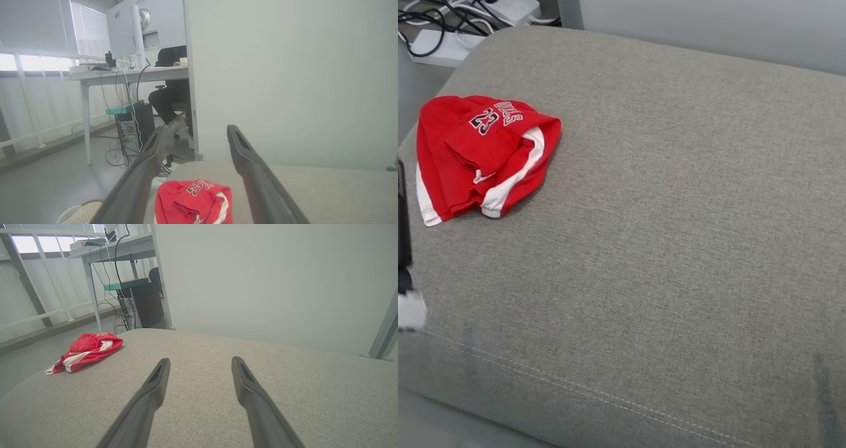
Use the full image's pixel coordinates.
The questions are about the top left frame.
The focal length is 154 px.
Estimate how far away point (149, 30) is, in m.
1.01
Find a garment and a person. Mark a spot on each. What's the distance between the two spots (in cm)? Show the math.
Garment: pixel (194, 202), depth ≈ 32.5 cm
Person: pixel (169, 93), depth ≈ 174.7 cm
Gap in the image plane ≈ 56.0 cm
Depth gap = 174.7 - 32.5 = 142.2 cm
Distance = √(gap in the image plane² + depth gap²) = √(56.0² + 142.2²) = 152.8 cm
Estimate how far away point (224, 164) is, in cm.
56.6
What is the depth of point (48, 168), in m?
1.42
